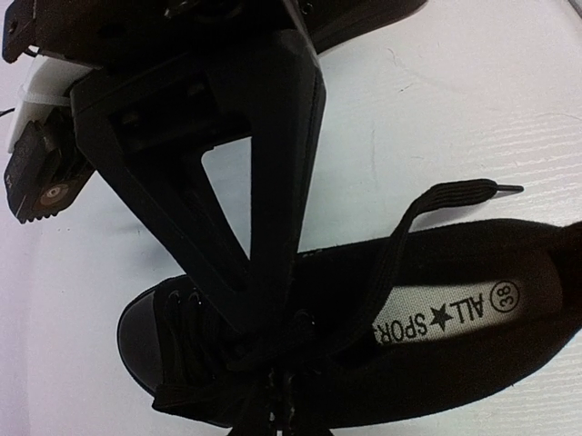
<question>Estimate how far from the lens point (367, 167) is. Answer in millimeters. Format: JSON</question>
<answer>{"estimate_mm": 165}</answer>
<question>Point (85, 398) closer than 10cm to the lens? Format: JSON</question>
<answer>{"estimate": false}</answer>
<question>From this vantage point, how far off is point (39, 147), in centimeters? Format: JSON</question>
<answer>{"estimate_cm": 8.8}</answer>
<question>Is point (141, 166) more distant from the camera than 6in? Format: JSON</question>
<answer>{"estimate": false}</answer>
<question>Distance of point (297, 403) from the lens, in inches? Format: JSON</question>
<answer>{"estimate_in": 2.7}</answer>
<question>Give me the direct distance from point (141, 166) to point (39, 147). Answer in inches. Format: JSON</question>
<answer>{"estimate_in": 2.1}</answer>
